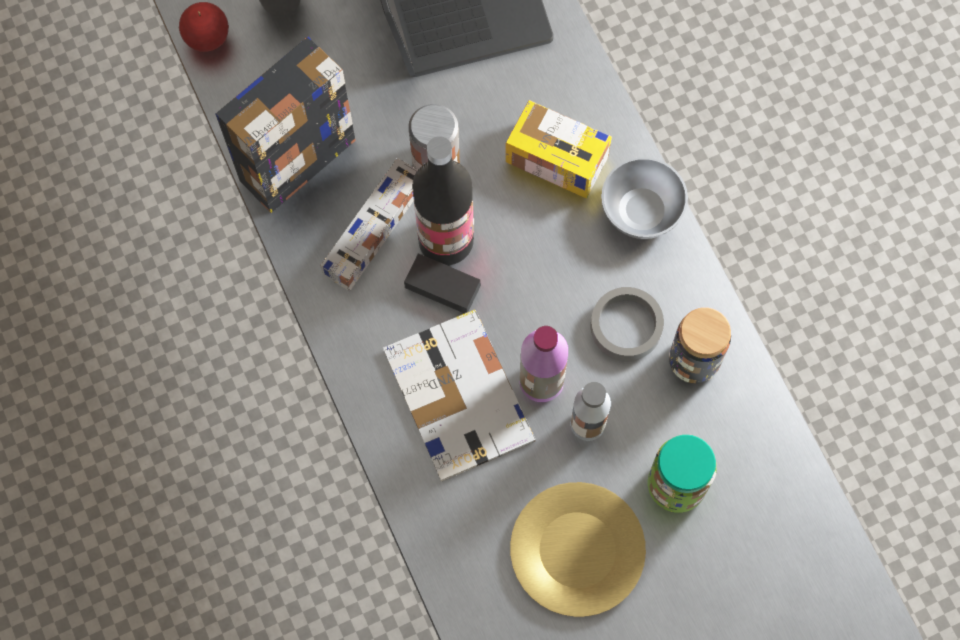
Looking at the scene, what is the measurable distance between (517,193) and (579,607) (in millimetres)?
578

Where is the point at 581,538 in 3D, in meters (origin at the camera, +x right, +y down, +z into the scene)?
(0.131, 0.281, 2.127)

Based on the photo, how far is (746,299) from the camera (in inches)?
123.68

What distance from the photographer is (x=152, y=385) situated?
10.156 ft

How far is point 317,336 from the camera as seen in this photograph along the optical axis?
2.22 meters

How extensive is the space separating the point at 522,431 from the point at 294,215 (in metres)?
0.44

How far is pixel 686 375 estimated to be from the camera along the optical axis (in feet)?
7.12

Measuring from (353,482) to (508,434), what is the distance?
3.021ft

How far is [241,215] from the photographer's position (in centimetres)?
320.4

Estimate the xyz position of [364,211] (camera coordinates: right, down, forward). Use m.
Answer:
(-0.156, -0.147, 2.238)

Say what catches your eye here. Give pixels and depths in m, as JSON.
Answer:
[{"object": "plate", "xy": [578, 549], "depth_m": 2.123}, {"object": "box", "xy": [288, 124], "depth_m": 2.109}]

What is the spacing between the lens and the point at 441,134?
2.18m

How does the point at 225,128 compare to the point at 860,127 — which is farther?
the point at 860,127

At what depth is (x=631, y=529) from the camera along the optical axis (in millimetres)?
2122

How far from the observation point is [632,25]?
3330 mm

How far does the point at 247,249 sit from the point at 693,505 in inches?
52.84

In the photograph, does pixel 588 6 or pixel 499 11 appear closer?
pixel 499 11
